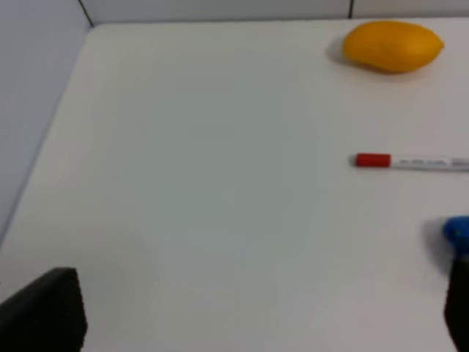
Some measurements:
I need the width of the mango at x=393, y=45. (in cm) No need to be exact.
The estimated width of the mango at x=393, y=45 is 7 cm.
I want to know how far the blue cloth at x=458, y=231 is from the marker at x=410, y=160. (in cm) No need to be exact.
In the real scene, the blue cloth at x=458, y=231 and the marker at x=410, y=160 are separated by 10 cm, point to point.
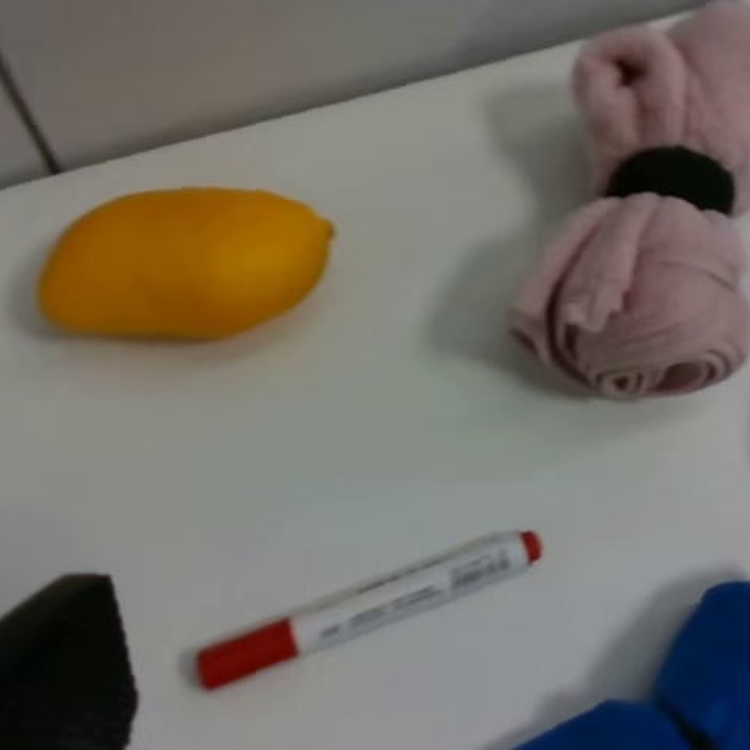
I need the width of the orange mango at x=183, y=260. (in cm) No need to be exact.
The estimated width of the orange mango at x=183, y=260 is 6 cm.
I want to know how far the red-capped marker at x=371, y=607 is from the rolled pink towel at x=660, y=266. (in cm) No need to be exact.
In the real scene, the red-capped marker at x=371, y=607 and the rolled pink towel at x=660, y=266 are separated by 16 cm, point to point.
